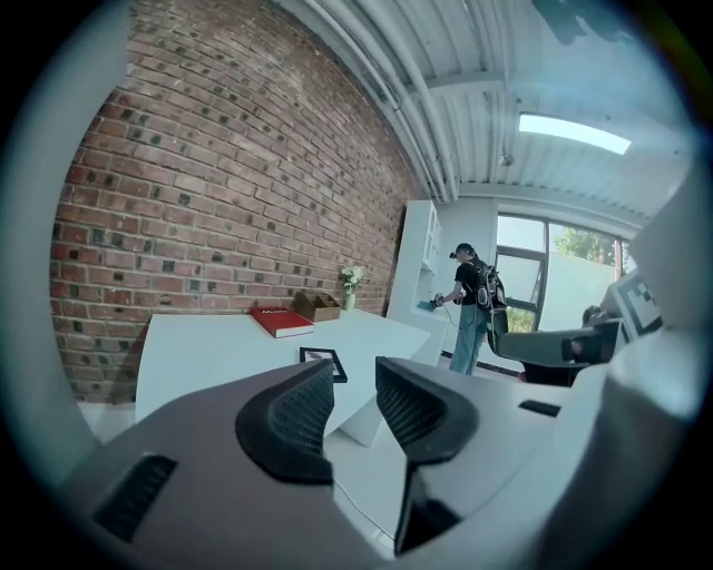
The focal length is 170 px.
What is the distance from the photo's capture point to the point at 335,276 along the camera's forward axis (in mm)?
1081

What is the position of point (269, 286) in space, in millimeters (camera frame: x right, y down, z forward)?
(-391, 25, 724)

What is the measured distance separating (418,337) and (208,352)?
2.929ft

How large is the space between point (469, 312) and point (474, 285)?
0.261 m

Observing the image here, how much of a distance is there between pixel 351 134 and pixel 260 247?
96.1 centimetres

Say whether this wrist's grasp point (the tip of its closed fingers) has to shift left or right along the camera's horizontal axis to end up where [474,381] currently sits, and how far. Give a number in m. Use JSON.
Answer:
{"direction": "right", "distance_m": 0.045}

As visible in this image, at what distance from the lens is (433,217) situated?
1677 mm

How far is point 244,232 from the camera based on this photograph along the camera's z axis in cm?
58.9

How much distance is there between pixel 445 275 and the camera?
248.3cm

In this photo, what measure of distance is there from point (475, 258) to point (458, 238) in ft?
3.644

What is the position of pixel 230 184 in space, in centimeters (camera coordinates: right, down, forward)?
(-46.7, -36.6, 49.5)

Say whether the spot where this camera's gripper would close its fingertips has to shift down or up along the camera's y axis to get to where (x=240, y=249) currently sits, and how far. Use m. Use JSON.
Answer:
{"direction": "up", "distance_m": 0.178}

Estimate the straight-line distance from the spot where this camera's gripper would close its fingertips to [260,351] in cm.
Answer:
43.2

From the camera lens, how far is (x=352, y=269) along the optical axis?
107.1 centimetres

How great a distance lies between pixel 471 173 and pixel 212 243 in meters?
3.179

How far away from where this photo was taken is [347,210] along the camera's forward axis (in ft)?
3.416

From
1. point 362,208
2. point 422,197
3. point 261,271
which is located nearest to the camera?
point 261,271

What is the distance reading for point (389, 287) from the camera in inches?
70.72

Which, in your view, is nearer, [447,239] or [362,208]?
[362,208]

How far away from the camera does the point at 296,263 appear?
824mm

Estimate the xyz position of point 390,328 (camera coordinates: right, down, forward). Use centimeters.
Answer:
(20.6, 27.2, 92.2)

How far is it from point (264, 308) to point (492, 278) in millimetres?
1807

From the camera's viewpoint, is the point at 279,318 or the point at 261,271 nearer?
the point at 279,318

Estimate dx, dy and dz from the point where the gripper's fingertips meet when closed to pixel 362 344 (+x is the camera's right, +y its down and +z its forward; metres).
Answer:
(0.025, 0.195, 0.522)

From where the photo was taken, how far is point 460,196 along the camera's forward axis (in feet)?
7.886

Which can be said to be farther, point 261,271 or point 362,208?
point 362,208

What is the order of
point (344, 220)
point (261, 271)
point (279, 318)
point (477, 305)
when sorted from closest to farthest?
point (279, 318) → point (261, 271) → point (344, 220) → point (477, 305)
